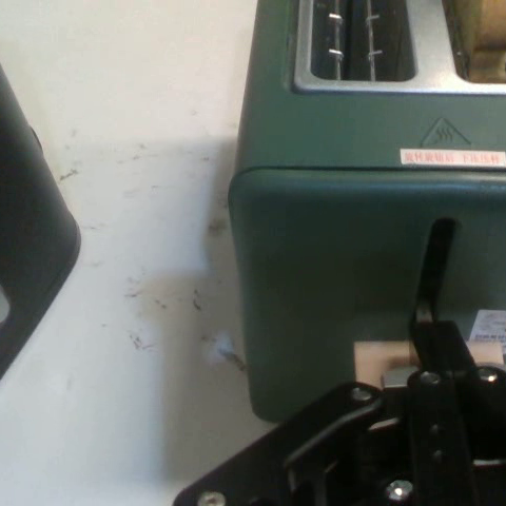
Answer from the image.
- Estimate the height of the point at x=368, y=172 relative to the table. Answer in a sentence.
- Its height is 6.2 inches.
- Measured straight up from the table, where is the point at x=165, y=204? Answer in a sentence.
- Its height is 0.0 inches.
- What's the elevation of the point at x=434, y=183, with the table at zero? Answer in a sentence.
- Its height is 6.2 inches.
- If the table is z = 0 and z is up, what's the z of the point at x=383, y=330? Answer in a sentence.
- Its height is 3.4 inches.
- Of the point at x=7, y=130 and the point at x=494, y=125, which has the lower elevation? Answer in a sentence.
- It's the point at x=7, y=130.
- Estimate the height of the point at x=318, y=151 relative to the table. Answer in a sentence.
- It's 6.2 inches up.
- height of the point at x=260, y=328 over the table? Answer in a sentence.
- It's 3.4 inches up.
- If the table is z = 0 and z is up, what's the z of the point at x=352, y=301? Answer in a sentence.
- It's 4.1 inches up.
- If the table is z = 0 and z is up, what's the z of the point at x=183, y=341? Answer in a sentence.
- Its height is 0.0 inches.
